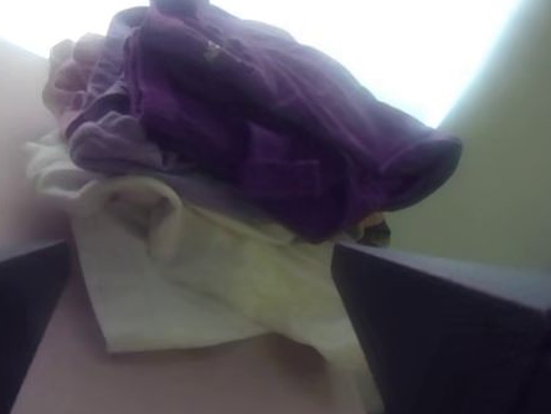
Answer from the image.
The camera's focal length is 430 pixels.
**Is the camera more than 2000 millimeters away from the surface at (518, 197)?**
No.

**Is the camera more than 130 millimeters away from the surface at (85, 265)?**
Yes.

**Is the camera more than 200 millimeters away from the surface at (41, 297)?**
No.

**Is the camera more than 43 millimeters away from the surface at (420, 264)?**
Yes.

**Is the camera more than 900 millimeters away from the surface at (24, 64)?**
No.

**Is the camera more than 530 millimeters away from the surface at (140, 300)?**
No.

